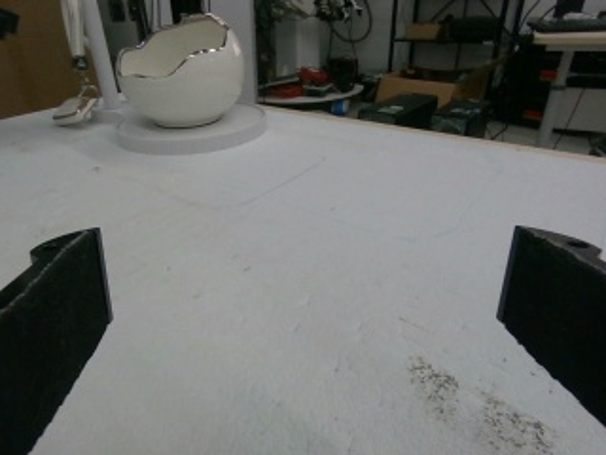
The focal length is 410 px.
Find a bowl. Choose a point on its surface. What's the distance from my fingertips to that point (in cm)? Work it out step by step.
Where the fingertips would meet: pixel (291, 251), depth ≈ 11.2 cm
Bowl: pixel (182, 71), depth ≈ 38.1 cm
Ahead = object depth - fingertip depth = 38.1 - 11.2 = 26.9 cm
Right of the fingertips ≈ -7.9 cm
Down from the fingertips ≈ -15.1 cm
Total distance = √(ahead² + right² + down²) = √(26.9² + (-7.9)² + (-15.1)²) = 31.8 cm
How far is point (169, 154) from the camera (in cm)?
40.0
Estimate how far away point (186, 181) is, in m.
0.341
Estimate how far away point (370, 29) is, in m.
3.204
